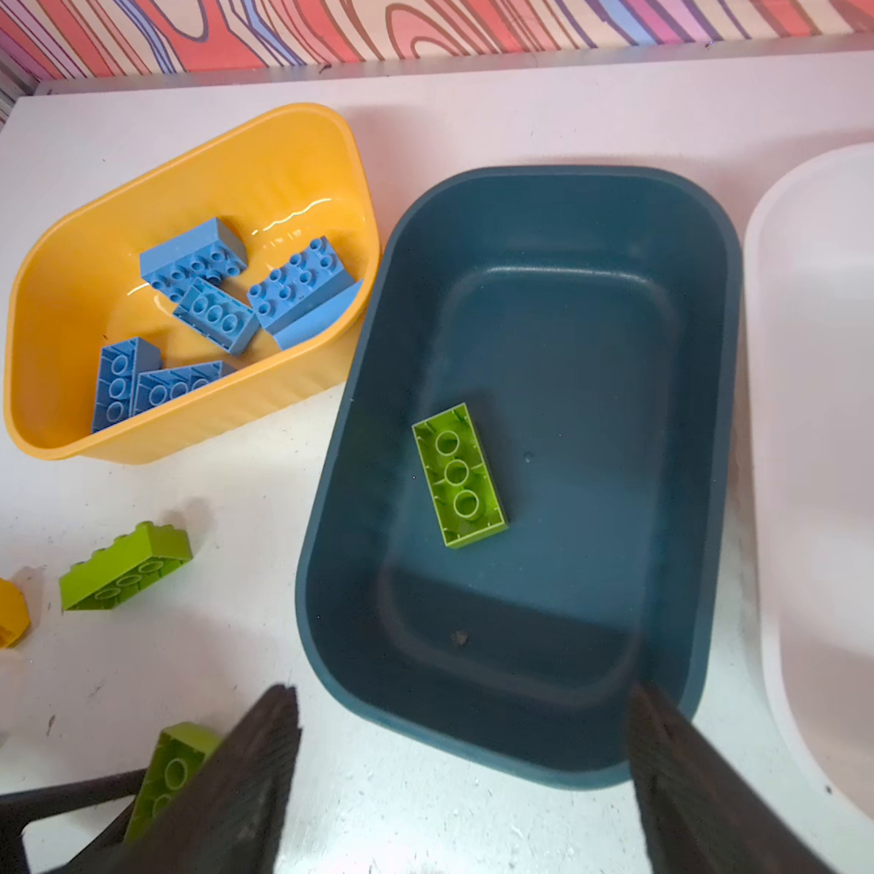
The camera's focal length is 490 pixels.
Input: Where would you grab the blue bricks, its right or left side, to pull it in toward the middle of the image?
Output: right
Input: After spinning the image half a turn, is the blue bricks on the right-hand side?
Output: yes
